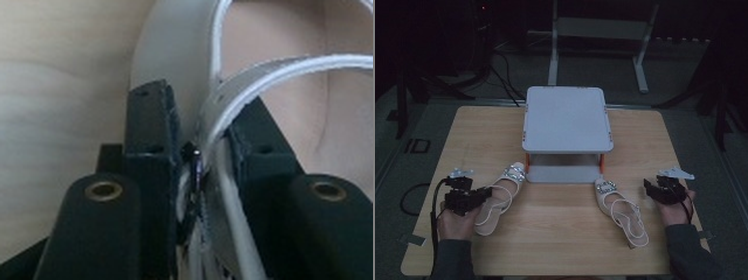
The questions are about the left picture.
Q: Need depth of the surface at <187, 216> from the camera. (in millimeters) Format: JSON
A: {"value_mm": 92}
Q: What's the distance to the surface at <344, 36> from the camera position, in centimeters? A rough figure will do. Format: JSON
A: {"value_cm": 19}
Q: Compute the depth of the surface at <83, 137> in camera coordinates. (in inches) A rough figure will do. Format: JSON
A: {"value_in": 7}
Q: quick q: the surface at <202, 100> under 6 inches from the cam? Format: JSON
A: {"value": true}
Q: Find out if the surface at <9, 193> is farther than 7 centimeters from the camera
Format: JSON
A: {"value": true}
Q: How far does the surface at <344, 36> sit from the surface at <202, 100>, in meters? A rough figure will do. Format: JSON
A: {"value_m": 0.10}
